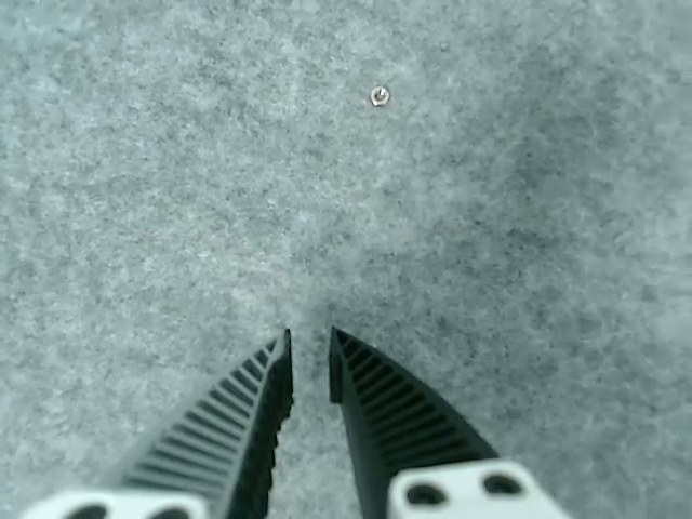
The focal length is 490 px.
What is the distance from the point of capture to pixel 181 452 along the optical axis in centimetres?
8.5

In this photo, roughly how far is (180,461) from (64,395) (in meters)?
0.08

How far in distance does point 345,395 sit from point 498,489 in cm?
4.0

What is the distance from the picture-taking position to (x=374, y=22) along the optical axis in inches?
5.80

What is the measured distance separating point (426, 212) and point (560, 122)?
50 mm

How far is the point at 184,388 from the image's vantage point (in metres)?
0.14

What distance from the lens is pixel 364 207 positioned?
14.7 cm

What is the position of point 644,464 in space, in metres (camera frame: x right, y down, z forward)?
(0.093, 0.064, 0.152)

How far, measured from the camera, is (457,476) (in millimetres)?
73

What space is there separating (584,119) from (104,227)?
0.483ft

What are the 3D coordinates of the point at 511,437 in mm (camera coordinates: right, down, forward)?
(51, 54, 149)

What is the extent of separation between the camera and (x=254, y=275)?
5.68 inches

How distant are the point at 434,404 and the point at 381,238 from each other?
64mm

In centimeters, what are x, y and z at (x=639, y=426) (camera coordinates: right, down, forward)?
(9.1, 5.2, 15.2)

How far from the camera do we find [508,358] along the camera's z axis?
0.15 meters

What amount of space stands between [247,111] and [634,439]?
0.508 ft

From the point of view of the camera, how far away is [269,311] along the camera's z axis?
14.5 centimetres

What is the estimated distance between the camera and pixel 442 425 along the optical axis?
0.09m
